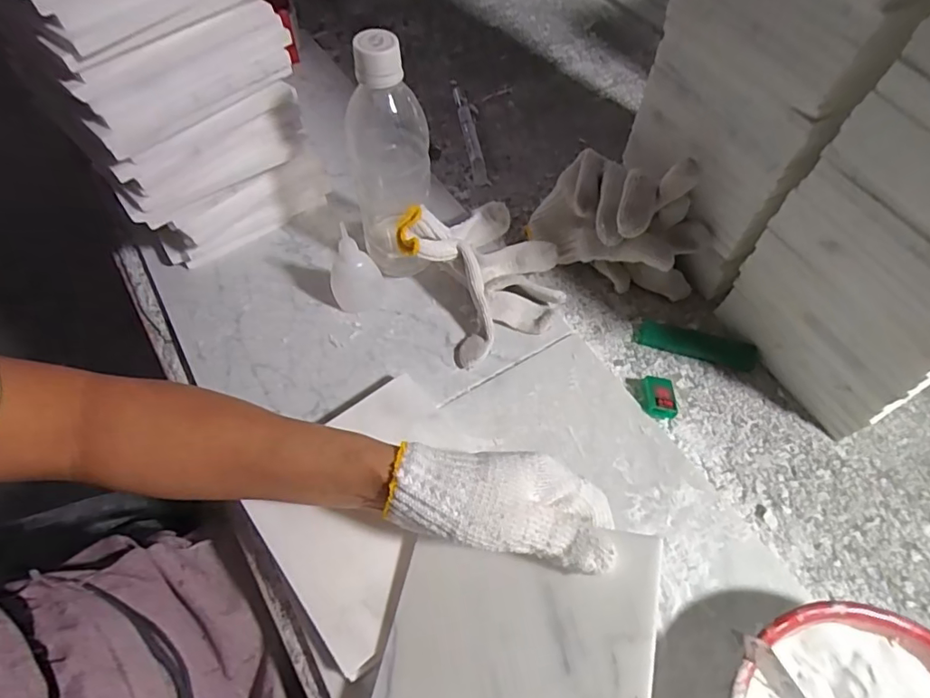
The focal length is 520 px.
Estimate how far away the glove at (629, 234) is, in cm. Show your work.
Edges: (525, 234), (710, 234)
True size ~ 17.5 cm
Size in pixels = 710 - 525 = 185 px
Depth = focal length * true size / size in pixels = 520 * 17.5 / 185 = 49.2 cm
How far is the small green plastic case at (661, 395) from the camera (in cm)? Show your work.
Edges: (658, 377), (658, 420)
True size ~ 3.7 cm
Size in pixels = 420 - 377 = 43 px
Depth = focal length * true size / size in pixels = 520 * 3.7 / 43 = 44.7 cm
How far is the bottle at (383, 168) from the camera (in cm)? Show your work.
Edges: (388, 29), (388, 276)
True size ~ 20.9 cm
Size in pixels = 276 - 29 = 247 px
Depth = focal length * true size / size in pixels = 520 * 20.9 / 247 = 44.0 cm
